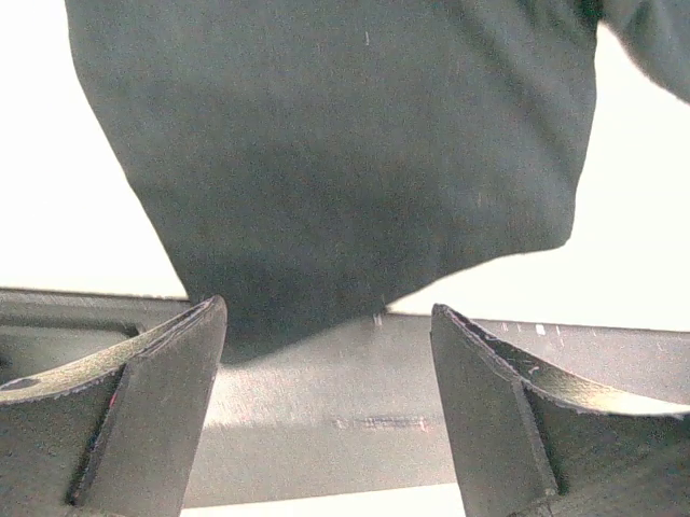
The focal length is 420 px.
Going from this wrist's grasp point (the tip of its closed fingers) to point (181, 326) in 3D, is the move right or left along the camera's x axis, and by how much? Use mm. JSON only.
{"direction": "left", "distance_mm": 38}

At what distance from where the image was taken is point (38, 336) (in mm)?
168

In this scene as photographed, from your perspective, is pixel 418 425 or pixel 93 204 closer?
pixel 93 204

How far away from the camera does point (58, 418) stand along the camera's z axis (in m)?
0.064

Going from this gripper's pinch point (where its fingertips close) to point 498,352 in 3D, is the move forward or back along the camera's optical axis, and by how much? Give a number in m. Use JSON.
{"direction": "back", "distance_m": 0.053}

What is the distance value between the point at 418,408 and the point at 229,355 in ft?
0.372

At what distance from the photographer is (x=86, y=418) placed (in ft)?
0.232

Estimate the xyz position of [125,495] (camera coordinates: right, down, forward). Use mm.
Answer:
(-44, 47, 84)

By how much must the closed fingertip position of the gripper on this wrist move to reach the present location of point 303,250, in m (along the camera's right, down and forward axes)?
(-0.012, -0.023, 0.041)

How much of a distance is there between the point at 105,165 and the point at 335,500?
219 mm

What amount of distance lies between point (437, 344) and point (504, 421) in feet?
0.202

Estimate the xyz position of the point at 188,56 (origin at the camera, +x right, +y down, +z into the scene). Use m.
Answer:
(-0.057, -0.075, 0.153)

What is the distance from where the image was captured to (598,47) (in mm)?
193

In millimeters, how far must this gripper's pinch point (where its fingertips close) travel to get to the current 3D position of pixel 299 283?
48

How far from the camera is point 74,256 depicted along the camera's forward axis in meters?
0.167

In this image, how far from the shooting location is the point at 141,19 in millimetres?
145

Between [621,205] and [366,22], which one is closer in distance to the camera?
[366,22]

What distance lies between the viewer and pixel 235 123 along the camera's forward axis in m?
0.165

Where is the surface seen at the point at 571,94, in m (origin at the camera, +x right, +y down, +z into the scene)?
(0.109, -0.079, 0.198)

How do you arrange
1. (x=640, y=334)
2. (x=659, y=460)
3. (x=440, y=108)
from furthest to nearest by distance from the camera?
1. (x=640, y=334)
2. (x=440, y=108)
3. (x=659, y=460)

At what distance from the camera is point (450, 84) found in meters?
0.181

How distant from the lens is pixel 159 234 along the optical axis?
17.3 centimetres

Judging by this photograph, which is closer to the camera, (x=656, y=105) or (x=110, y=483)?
(x=110, y=483)

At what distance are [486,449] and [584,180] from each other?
0.180 meters

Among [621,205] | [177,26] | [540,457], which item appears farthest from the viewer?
[621,205]

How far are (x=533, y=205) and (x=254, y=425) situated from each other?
18.2 cm
